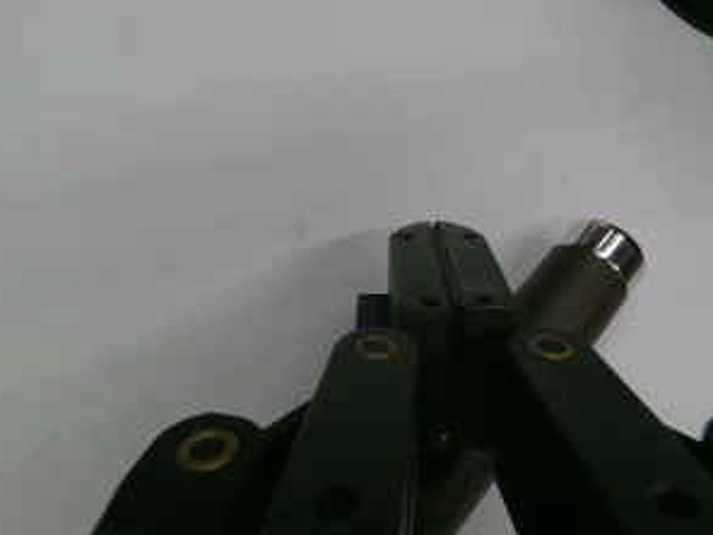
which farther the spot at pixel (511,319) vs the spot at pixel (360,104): the spot at pixel (360,104)
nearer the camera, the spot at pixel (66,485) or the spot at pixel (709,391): the spot at pixel (66,485)
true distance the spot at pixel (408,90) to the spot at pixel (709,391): 10.5 centimeters
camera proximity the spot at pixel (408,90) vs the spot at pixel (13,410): the spot at pixel (13,410)
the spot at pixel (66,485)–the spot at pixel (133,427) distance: 1.4 centimeters
